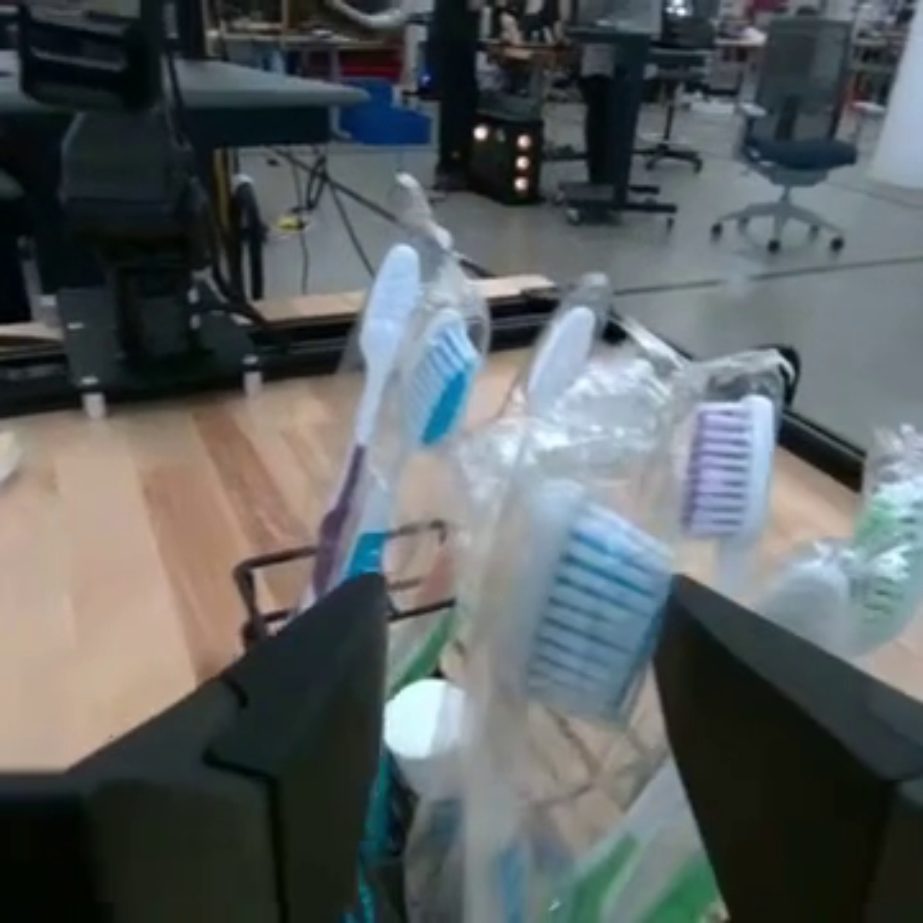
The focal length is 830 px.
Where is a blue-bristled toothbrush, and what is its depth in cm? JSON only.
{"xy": [598, 567], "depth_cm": 10.1}
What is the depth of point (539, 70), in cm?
492.0
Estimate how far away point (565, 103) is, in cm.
532.2
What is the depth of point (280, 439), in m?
0.532
